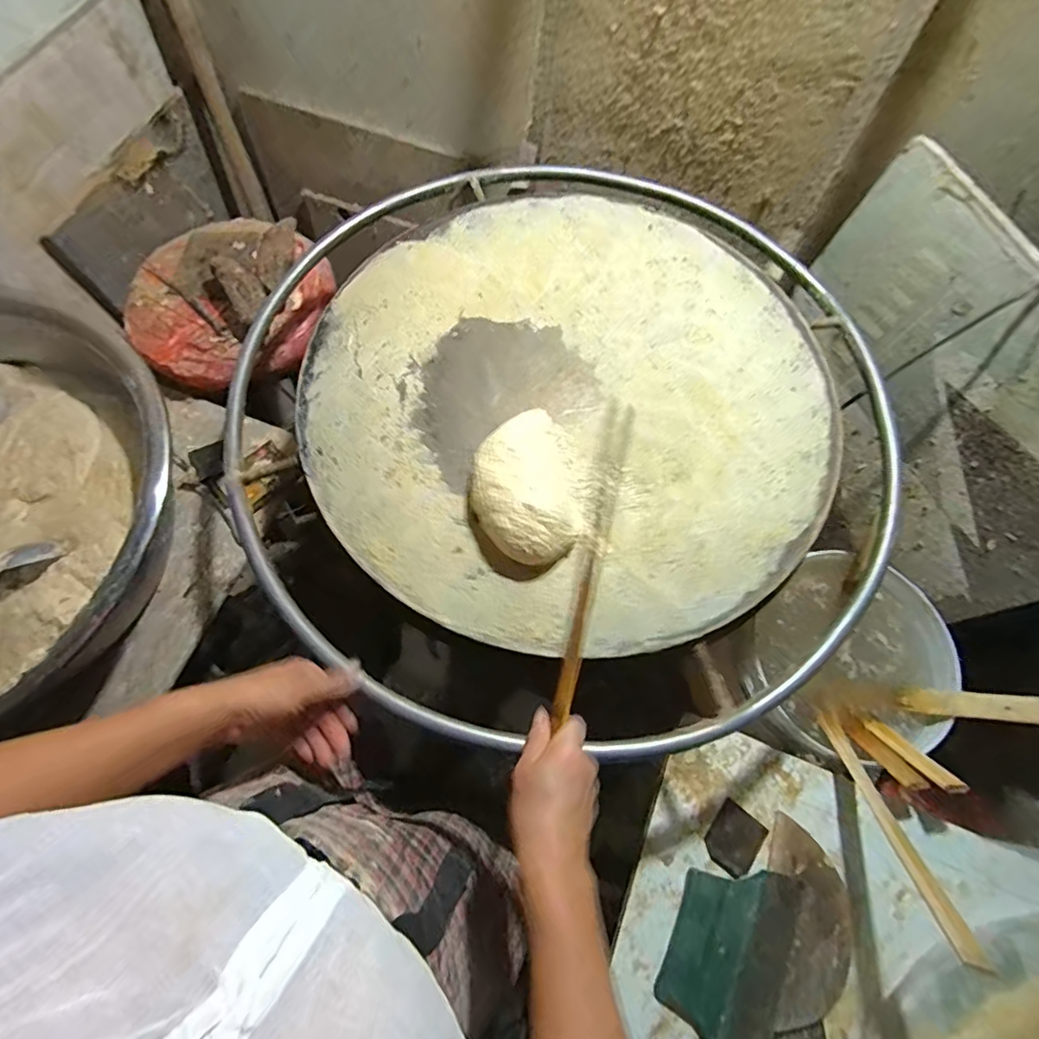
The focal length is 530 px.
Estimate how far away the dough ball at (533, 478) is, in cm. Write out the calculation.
Edge pixels: (532, 409), (532, 568)
Real size: about 16.8 cm
Size in pixels = 568 - 409 = 159 px
Distance = focal length * real size / size in pixels = 530 * 16.8 / 159 = 56.0 cm
